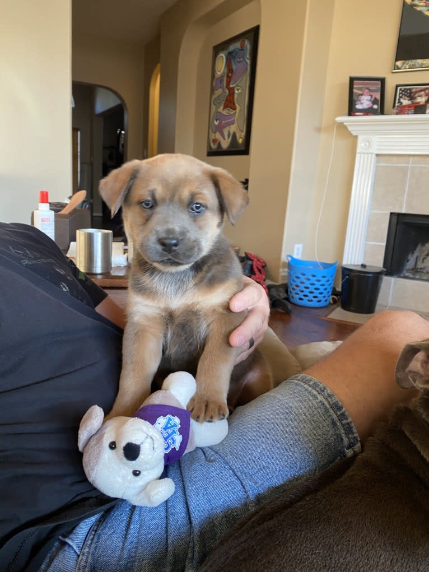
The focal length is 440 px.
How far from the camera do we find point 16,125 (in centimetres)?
364

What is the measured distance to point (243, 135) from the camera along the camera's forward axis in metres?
4.83

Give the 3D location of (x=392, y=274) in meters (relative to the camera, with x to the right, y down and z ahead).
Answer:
(1.63, -0.11, 4.04)

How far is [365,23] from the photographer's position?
12.3 feet

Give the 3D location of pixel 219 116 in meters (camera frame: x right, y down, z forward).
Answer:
(0.06, -2.01, 5.24)

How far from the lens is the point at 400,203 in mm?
3830

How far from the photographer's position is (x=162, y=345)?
116 cm

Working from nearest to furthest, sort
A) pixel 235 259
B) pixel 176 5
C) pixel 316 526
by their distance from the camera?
1. pixel 316 526
2. pixel 235 259
3. pixel 176 5

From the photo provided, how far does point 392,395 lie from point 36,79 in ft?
12.4

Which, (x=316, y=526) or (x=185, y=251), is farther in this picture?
(x=185, y=251)

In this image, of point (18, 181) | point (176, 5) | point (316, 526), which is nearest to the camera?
point (316, 526)

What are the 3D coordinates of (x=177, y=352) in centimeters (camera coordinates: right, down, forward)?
(-10, 18, 117)

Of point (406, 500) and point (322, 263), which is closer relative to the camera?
point (406, 500)

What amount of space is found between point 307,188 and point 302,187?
0.23ft

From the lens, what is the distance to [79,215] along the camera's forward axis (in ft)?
7.51

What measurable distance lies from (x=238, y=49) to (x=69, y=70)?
198cm

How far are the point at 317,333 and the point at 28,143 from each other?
9.29 ft

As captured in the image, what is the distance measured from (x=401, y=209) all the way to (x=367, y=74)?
121 centimetres

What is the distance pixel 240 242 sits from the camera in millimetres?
4785

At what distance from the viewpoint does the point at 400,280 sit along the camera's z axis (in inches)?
155

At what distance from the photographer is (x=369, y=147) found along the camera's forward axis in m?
3.79

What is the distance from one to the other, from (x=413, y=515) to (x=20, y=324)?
70 centimetres

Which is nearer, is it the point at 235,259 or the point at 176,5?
the point at 235,259
